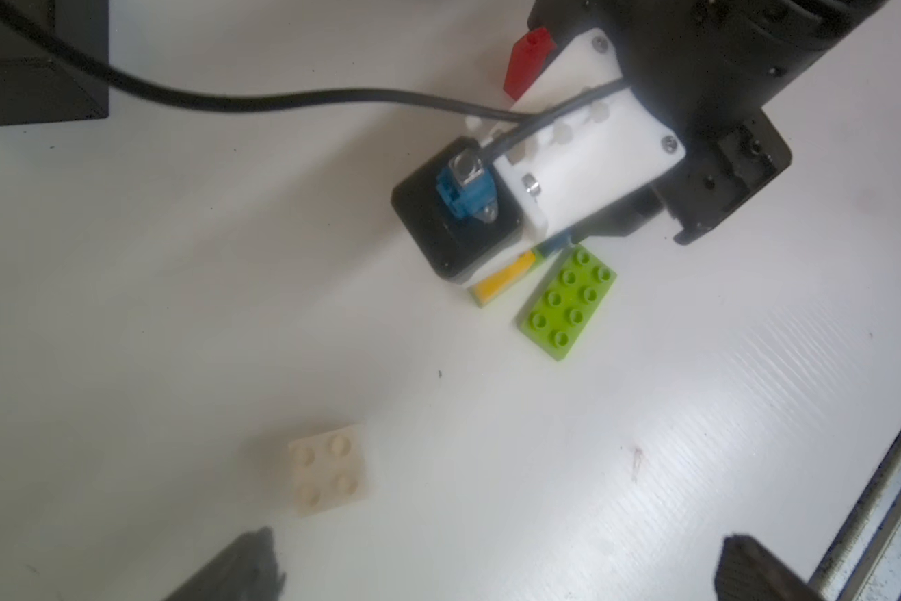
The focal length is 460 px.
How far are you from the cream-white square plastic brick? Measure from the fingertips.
13.5 centimeters

